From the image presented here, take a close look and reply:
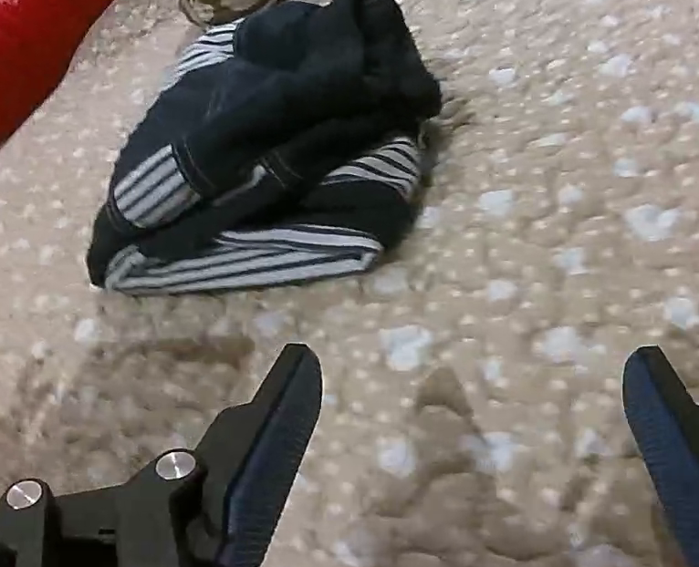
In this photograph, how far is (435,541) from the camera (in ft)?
0.45

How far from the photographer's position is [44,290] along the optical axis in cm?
29.7

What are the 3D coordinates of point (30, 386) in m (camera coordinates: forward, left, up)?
(0.246, 0.162, -0.056)

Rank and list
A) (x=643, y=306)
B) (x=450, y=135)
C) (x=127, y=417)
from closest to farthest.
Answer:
(x=643, y=306)
(x=127, y=417)
(x=450, y=135)

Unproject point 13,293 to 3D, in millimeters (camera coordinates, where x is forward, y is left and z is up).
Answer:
(314, 218, -15)

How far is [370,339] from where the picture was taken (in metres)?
0.19

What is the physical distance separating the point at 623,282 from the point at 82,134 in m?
0.45

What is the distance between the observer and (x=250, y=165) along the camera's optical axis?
20.6cm

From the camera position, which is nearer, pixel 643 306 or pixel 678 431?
pixel 678 431

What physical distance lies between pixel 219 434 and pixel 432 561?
0.07 metres

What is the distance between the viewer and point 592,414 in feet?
0.46

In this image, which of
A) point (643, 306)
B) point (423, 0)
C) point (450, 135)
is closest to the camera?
point (643, 306)

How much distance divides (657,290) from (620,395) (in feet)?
0.13

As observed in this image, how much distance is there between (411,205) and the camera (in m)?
0.22

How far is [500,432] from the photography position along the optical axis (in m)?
0.15

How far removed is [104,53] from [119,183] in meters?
0.47

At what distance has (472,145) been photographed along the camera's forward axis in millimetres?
229

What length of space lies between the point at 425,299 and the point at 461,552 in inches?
3.39

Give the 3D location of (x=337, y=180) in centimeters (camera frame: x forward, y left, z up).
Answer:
(21.1, 0.5, 3.9)

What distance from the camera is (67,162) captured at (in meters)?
0.41

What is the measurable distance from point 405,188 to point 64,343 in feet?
0.61

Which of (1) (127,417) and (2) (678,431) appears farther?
(1) (127,417)

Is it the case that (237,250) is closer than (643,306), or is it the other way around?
(643,306)
